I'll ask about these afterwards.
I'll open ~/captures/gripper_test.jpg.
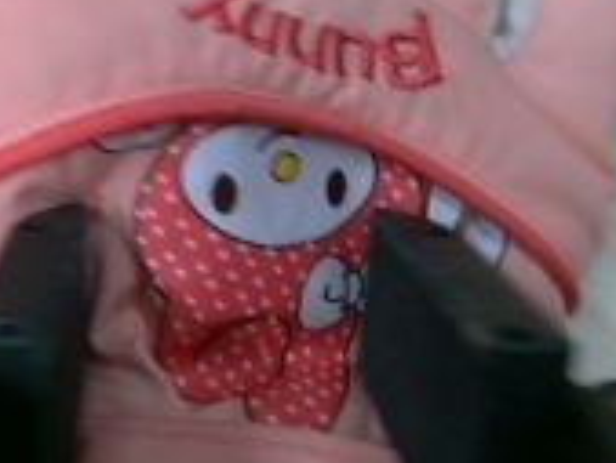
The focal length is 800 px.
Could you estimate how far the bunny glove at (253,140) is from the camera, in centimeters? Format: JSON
{"estimate_cm": 9.5}
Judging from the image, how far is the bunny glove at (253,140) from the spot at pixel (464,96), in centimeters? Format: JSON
{"estimate_cm": 2.7}
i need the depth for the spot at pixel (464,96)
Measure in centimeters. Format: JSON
{"estimate_cm": 10.1}
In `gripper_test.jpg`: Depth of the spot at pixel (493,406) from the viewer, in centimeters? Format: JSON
{"estimate_cm": 7.3}
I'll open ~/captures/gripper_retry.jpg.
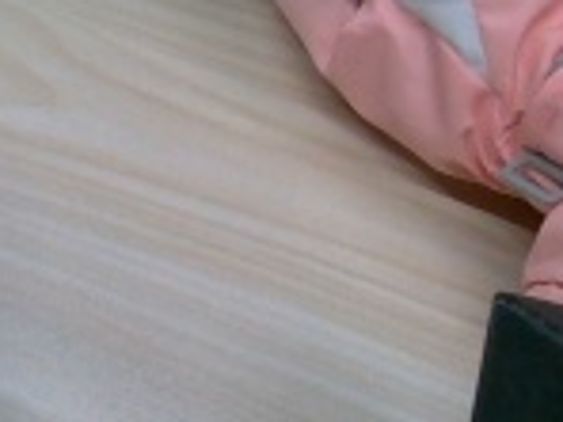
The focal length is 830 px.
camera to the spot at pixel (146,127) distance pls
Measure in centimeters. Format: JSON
{"estimate_cm": 20.1}
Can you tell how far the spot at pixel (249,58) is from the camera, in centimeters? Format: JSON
{"estimate_cm": 22.3}
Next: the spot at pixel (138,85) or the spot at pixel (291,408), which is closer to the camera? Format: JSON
{"estimate": "spot at pixel (291,408)"}
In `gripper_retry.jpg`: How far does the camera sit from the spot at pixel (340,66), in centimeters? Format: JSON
{"estimate_cm": 19.7}
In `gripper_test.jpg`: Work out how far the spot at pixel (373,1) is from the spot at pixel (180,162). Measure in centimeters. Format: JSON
{"estimate_cm": 3.1}
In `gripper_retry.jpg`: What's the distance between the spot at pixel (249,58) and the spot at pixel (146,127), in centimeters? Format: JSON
{"estimate_cm": 3.7}
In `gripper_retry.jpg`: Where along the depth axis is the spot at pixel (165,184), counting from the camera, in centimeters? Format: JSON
{"estimate_cm": 19.0}
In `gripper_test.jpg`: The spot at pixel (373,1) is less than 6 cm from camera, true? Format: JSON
{"estimate": false}
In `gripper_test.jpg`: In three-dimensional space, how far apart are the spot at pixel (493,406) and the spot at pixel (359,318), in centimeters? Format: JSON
{"estimate_cm": 2.8}
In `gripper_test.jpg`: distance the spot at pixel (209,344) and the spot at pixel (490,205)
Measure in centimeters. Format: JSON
{"estimate_cm": 3.7}
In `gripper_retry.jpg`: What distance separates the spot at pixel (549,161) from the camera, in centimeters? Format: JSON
{"estimate_cm": 17.1}
